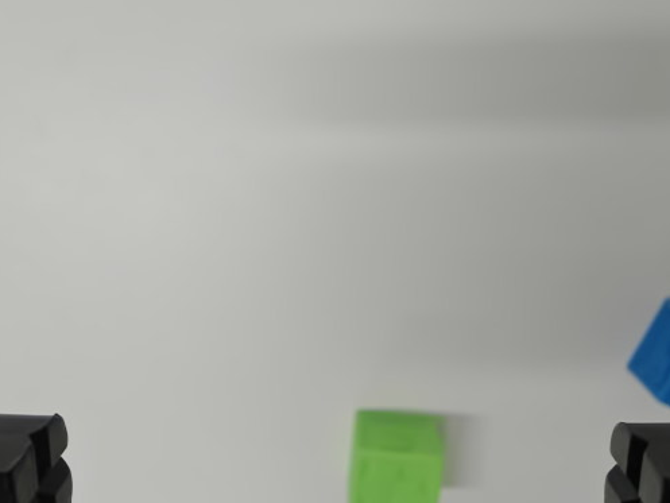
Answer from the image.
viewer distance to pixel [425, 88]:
0.415 meters
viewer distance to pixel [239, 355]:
0.456 meters
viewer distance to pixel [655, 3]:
0.400 meters
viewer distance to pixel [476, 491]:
0.474 meters
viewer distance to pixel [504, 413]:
0.461 meters
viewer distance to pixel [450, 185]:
0.428 meters
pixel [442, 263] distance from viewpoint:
0.439 meters
